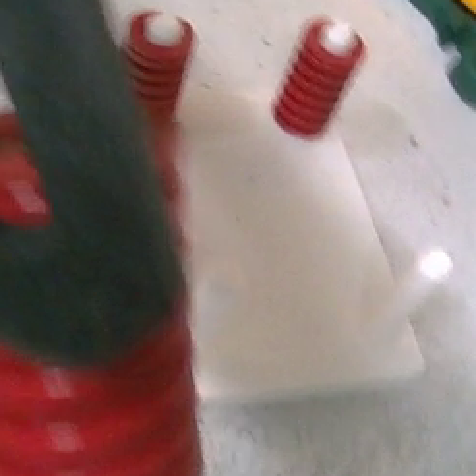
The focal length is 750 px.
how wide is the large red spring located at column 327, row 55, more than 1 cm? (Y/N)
Y

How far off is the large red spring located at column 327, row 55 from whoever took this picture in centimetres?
33.0

